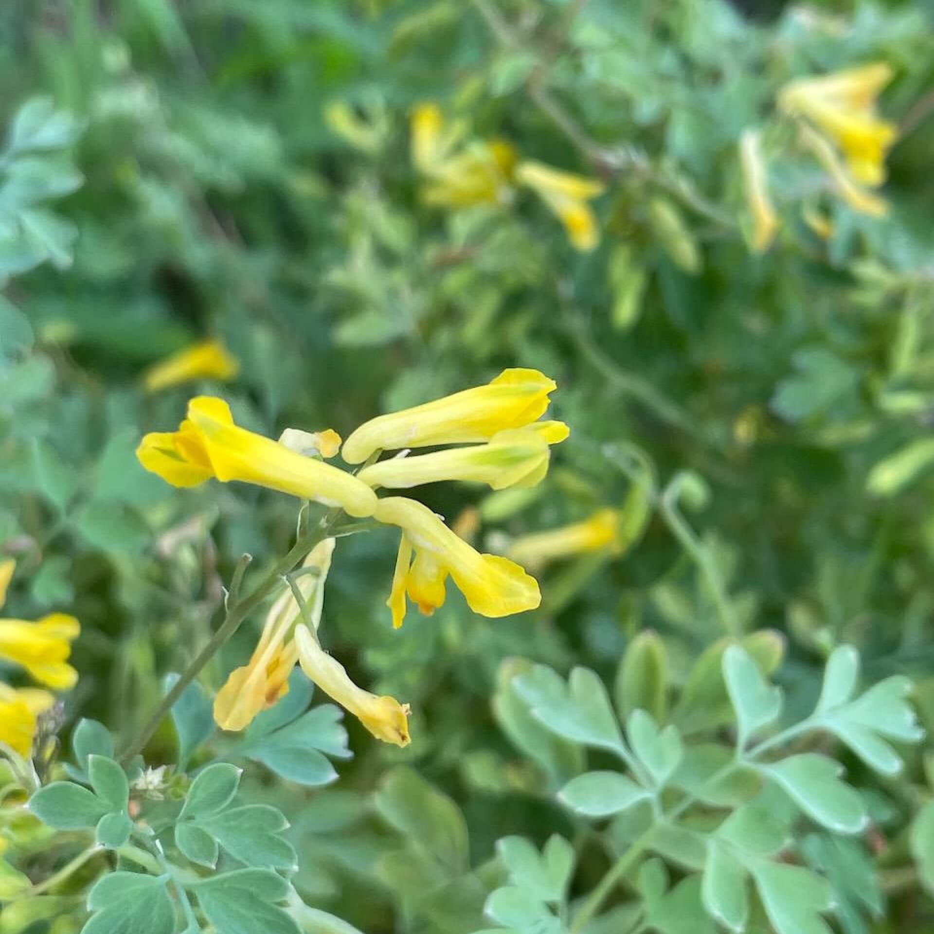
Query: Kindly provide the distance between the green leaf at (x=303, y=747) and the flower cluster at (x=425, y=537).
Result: 24 mm.
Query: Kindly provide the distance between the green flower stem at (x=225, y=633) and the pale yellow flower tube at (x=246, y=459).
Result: 12 mm.
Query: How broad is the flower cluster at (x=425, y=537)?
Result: 27 mm.
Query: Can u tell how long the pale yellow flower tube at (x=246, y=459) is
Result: 16 mm.
